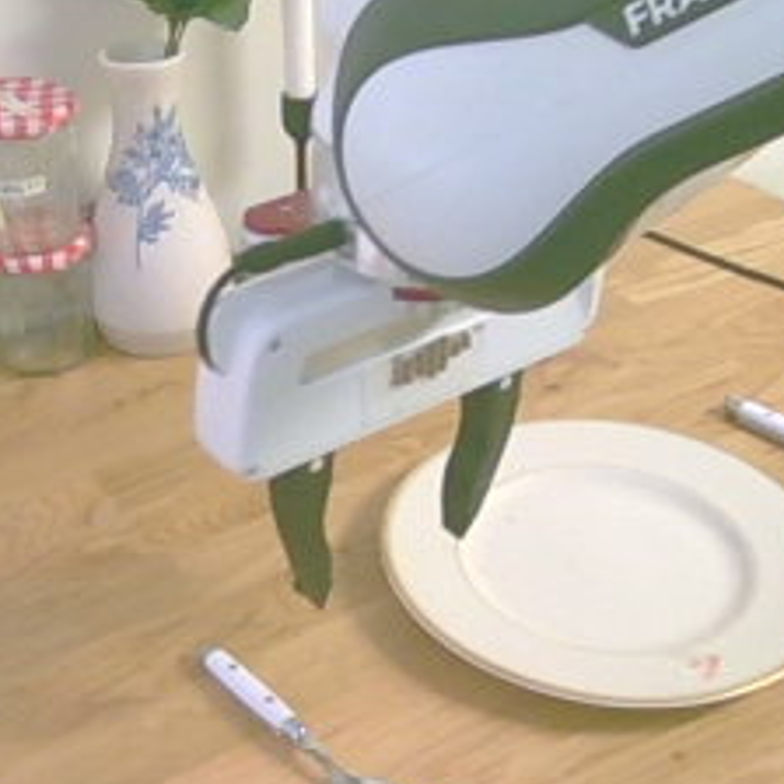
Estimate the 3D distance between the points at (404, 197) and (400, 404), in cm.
20.3
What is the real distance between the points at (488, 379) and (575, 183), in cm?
25.2
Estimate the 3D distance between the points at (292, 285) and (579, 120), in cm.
19.2
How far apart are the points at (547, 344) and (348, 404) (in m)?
0.11
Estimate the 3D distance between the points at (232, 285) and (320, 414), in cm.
7.0
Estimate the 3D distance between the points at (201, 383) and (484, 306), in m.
0.17
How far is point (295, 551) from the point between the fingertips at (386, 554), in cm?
5.5
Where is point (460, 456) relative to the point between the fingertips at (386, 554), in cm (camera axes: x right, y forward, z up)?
3.4, -0.8, 4.7
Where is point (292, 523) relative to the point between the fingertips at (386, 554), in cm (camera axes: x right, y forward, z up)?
-4.6, -4.6, 1.6
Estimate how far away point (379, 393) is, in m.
0.57
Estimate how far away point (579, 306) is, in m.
0.62
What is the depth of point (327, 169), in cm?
51.9
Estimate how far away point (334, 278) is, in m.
0.53
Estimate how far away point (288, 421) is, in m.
0.55
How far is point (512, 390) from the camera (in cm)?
63.5
